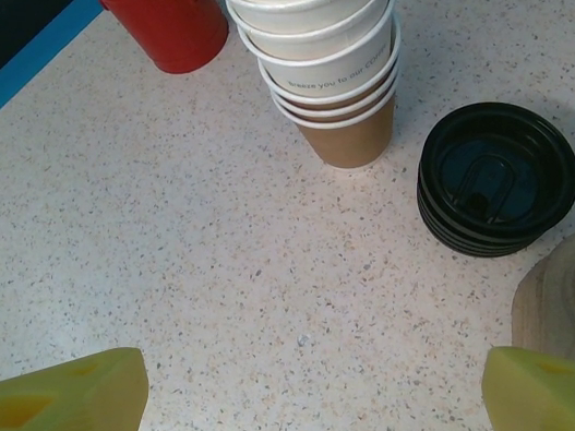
Projected onto the approach axis, the distance from the fingertips to the black lid at column 498, row 182 comes to 0.18 m.
The side of the gripper that the black lid at column 498, row 182 is on is the right.
